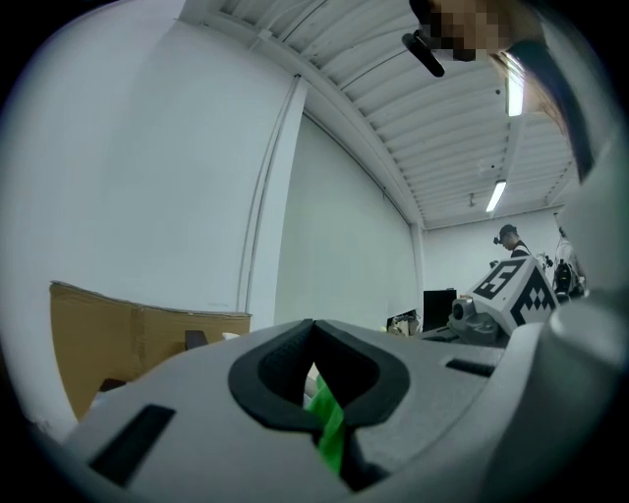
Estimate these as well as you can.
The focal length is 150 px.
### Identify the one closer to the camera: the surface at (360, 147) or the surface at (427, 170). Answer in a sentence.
For the surface at (360, 147) versus the surface at (427, 170), closer to the camera is the surface at (360, 147).

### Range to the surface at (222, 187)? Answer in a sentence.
The camera is separated from the surface at (222, 187) by 0.44 meters.

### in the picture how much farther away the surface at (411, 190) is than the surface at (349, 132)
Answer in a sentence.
How much farther the surface at (411, 190) is than the surface at (349, 132) from the camera: 1.31 meters.

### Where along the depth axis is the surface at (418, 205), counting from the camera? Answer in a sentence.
From where the picture was taken, the surface at (418, 205) is about 3.18 meters away.

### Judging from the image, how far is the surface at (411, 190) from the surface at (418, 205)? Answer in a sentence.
The distance of the surface at (411, 190) from the surface at (418, 205) is about 0.79 meters.

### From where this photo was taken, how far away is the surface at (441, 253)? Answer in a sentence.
From where the picture was taken, the surface at (441, 253) is about 3.41 meters away.

